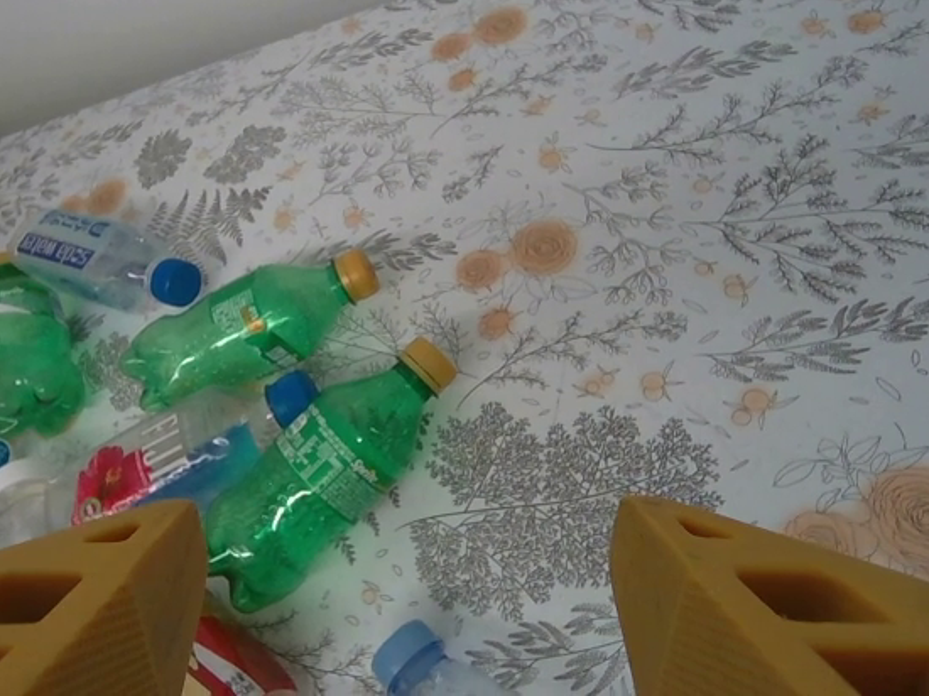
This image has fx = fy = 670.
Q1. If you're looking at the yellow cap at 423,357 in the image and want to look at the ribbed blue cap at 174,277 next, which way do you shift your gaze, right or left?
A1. left

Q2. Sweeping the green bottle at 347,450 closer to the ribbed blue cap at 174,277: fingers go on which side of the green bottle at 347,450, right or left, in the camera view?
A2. right

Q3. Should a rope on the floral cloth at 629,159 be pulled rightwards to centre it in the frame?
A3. no

